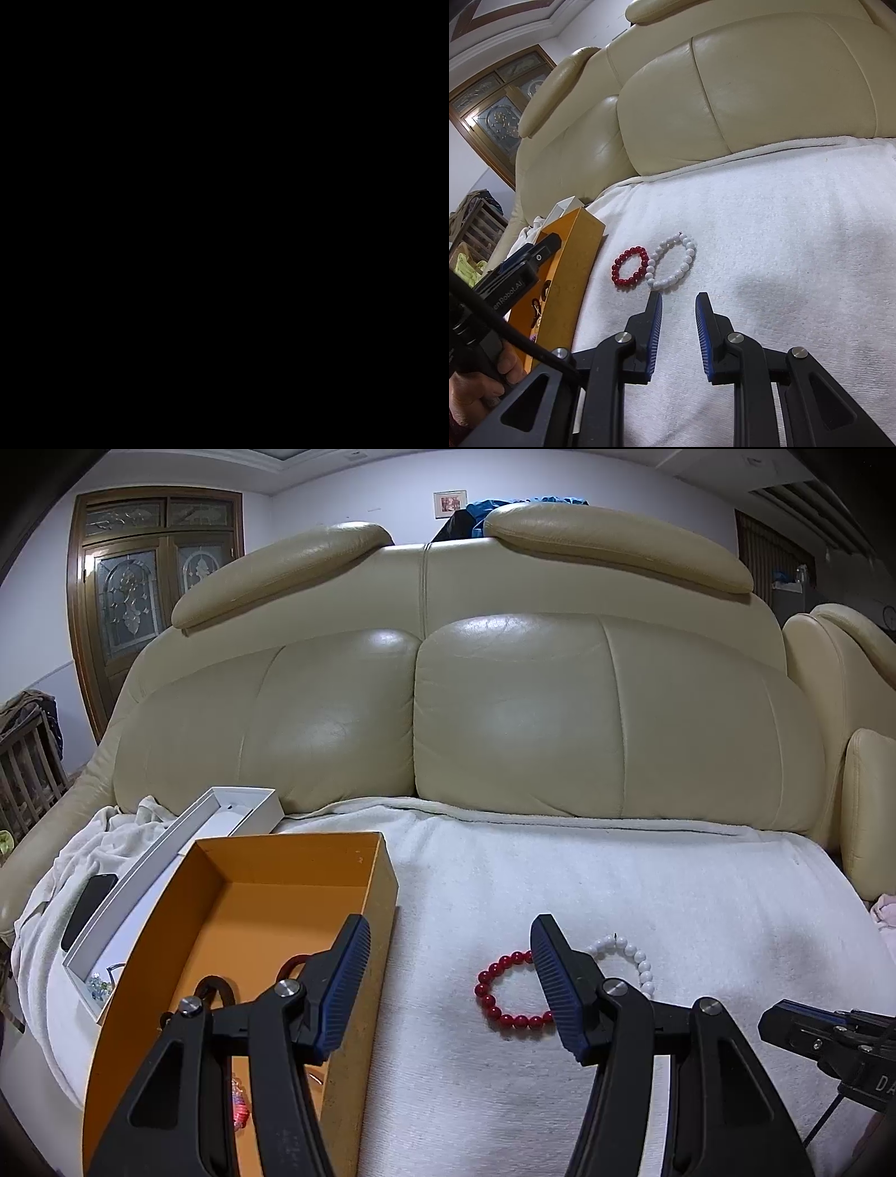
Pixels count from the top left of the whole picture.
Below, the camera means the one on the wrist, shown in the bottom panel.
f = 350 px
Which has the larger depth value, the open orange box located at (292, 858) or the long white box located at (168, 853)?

The long white box

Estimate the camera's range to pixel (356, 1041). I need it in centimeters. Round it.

16 centimeters

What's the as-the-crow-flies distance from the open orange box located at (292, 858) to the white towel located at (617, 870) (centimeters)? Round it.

29 centimeters

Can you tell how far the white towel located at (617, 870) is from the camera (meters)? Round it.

0.30 meters

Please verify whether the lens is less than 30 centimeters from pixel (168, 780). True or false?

False

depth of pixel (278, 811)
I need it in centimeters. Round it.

40 centimeters

